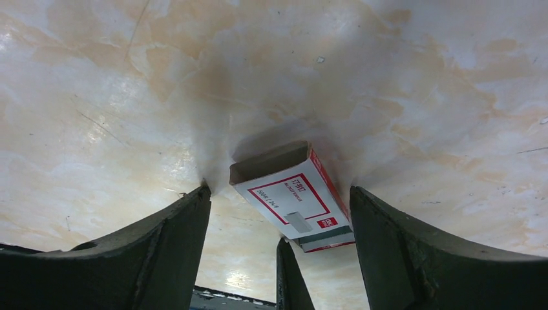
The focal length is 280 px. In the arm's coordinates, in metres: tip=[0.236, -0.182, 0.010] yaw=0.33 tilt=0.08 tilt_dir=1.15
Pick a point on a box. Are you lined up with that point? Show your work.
Box: at (280, 179)
Spot straight below the gripper: (278, 191)
Offset right in the picture ≈ 0.000 m
Offset up in the picture ≈ 0.028 m
Picture right, in the arm's axes = (cos(yaw), sin(yaw)) = (cos(0.33), sin(0.33)) = (0.946, 0.324)
Picture up, in the arm's axes = (-sin(yaw), cos(yaw)) = (-0.324, 0.946)
Move = offset right × picture right + offset up × picture up = 0.000 × (0.946, 0.324) + 0.028 × (-0.324, 0.946) = (-0.009, 0.026) m
New position = tip + move = (0.236, -0.182) + (-0.009, 0.026) = (0.227, -0.156) m
Length of the move = √((-0.009)² + 0.026²) = 0.028 m
Lined up (within 0.02 m)? 0.028 ≥ 0.02, so no
